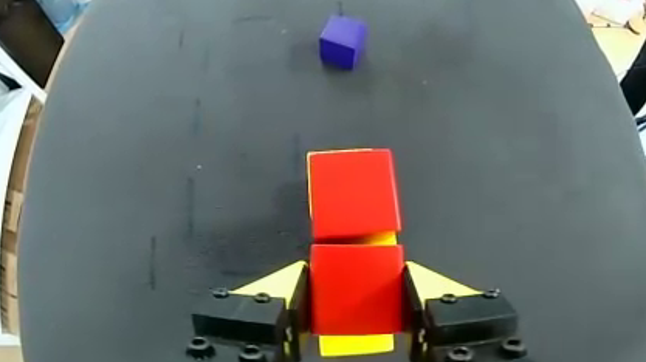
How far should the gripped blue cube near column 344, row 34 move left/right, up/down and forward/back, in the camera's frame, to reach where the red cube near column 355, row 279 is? 0.8 centimeters to the right / 13.5 centimeters down / 15.3 centimeters back
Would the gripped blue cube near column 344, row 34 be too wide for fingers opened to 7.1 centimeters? no
